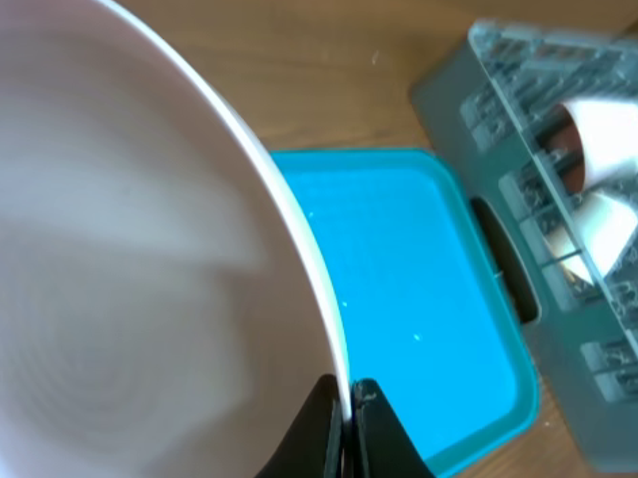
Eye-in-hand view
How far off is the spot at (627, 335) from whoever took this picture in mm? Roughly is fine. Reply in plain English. It's about 390 millimeters away.
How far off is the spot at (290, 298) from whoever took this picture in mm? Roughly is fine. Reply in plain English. It's about 105 millimeters away.
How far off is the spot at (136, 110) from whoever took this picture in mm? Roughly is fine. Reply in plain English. It's about 108 millimeters away.
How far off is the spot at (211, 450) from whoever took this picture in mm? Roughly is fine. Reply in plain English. It's about 127 millimeters away.
